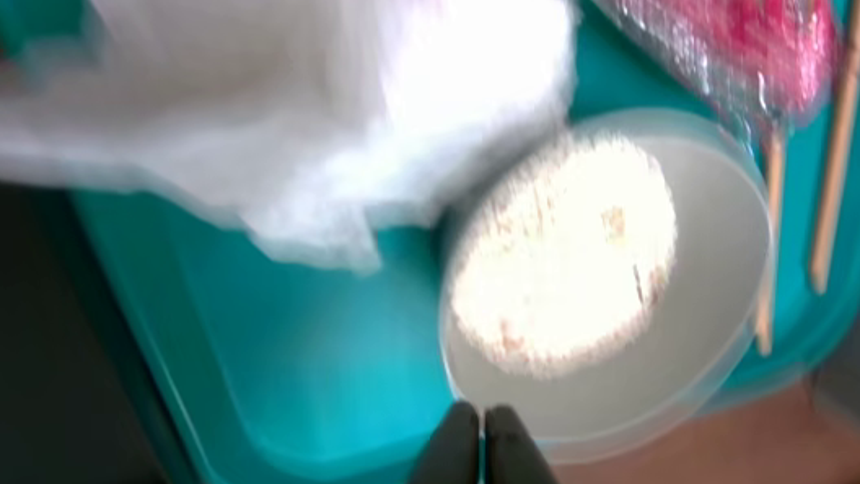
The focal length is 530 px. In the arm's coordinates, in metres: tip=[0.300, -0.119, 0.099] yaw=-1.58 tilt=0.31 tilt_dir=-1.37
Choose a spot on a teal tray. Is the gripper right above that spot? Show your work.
Teal tray: pixel (292, 349)
Where the gripper would land: (395, 229)
Gap right in the picture ~ -0.040 m
Gap up in the picture ~ -0.046 m
Picture right, in the arm's axes = (cos(yaw), sin(yaw)) = (cos(-1.58), sin(-1.58)) = (-0.009, -1.000)
Picture up, in the arm's axes = (-sin(yaw), cos(yaw)) = (1.000, -0.009)
Move = gap right * picture right + gap up * picture up = -0.040 * (-0.009, -1.000) + (-0.046) * (1.000, -0.009) = (-0.046, 0.040) m
New position = tip + move = (0.300, -0.119) + (-0.046, 0.040) = (0.254, -0.079) m
Distance to move = sqrt((-0.046)**2 + 0.040**2) = 0.061 m
Lined up (within 0.02 m)? 0.061 >= 0.02, so no
